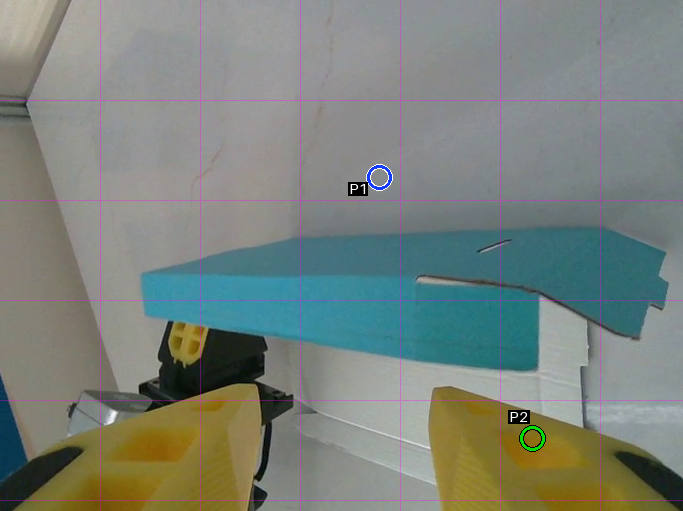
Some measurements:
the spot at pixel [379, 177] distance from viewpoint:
28.5 centimetres
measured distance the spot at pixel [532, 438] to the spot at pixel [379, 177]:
23.0 centimetres
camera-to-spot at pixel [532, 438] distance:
7.1 centimetres
